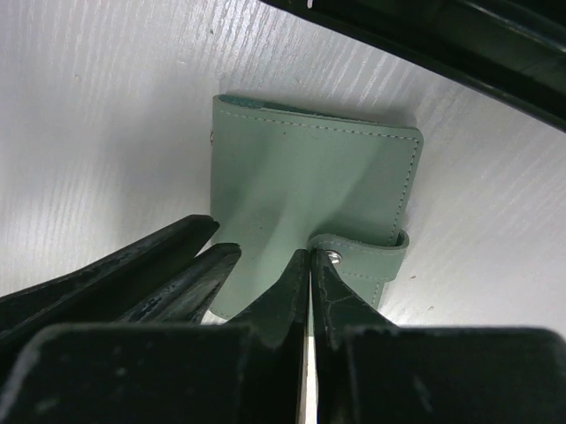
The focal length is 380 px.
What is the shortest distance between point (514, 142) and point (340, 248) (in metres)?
0.077

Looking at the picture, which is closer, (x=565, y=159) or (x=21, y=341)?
(x=21, y=341)

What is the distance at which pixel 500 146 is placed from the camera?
13.5cm

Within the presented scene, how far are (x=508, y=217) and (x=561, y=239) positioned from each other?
0.025 m

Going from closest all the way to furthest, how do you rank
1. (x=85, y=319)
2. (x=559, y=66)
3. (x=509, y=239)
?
(x=559, y=66) < (x=85, y=319) < (x=509, y=239)

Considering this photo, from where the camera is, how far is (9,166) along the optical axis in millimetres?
187

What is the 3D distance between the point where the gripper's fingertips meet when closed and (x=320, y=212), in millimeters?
19

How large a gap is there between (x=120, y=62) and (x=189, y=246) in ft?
0.252

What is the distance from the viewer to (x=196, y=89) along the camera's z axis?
149 millimetres

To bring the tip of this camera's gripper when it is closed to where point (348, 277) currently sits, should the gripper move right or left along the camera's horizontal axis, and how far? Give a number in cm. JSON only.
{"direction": "right", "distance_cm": 1.9}

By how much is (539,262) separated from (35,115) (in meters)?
0.224

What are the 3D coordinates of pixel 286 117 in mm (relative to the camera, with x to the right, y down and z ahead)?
(1, -34, 139)

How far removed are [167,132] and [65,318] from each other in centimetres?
8.3

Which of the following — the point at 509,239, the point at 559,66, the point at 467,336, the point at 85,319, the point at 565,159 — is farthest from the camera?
the point at 509,239

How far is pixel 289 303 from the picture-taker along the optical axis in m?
0.090

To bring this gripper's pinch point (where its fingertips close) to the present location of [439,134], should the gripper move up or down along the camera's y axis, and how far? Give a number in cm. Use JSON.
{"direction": "up", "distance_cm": 4.6}

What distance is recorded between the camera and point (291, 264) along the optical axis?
0.410ft

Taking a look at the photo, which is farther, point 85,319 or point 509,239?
point 509,239

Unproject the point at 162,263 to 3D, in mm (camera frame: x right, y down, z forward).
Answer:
(-38, 16, 125)

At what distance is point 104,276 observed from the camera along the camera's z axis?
0.369 feet

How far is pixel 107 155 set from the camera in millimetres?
172

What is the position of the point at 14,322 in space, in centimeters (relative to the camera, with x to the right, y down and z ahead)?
(-6.9, 2.9, 10.4)

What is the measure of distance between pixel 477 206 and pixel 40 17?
181 mm

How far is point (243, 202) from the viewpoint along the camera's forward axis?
159 millimetres

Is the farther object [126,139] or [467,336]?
[126,139]

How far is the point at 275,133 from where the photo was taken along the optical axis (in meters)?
0.143

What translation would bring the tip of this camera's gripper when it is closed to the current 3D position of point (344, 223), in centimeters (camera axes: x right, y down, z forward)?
(1.5, -1.3, 0.6)
